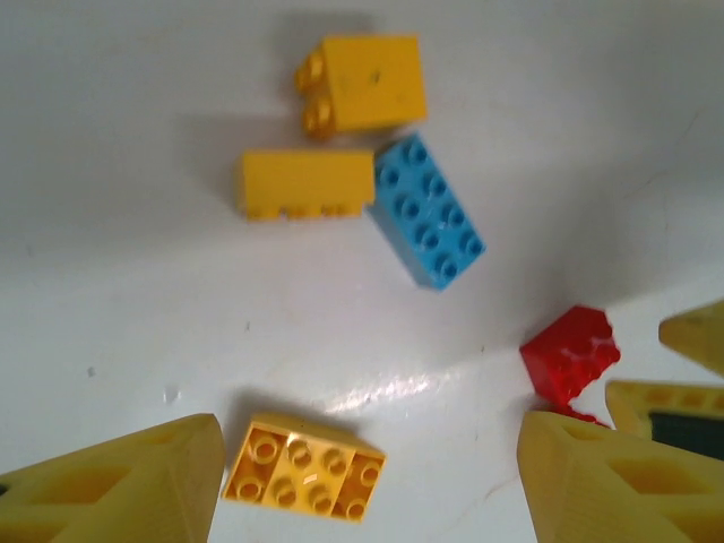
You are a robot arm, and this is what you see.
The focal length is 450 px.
Operator: If a wiper moved rightward across the whole photo, which would it pass later, the red bricks or the blue brick at 429,226?
Robot: The red bricks
Operator: If this photo were printed as a transparency, would the red bricks appear on the left or right when viewed face-up?
Robot: Right
Operator: If the picture were rotated 90 degrees to the left, would the blue brick at 429,226 sit above or below the yellow brick at 303,468?
Robot: Above
